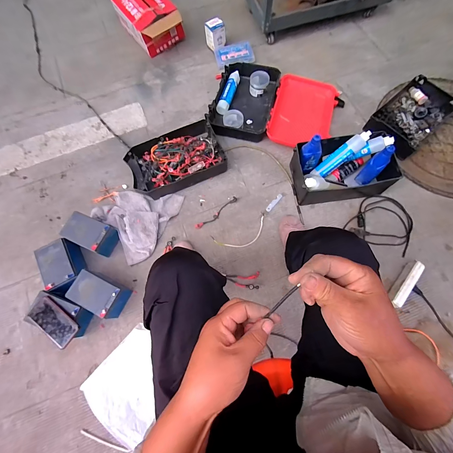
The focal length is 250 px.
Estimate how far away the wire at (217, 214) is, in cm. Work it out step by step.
Edges: (197, 228), (237, 198)
True span: about 19.2 cm
Span in pixels = sqrt((237 - 197)^2 + (228 - 198)^2) = 50 px
Depth = focal length * true span / span in pixels = 250 * 19.2 / 50 = 96.0 cm
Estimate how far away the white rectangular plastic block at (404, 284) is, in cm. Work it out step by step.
Edges: (420, 261), (393, 306)
True span: about 17.0 cm
Span in pixels = sqrt((420 - 393)^2 + (306 - 261)^2) = 52 px
Depth = focal length * true span / span in pixels = 250 * 17.0 / 52 = 81.7 cm
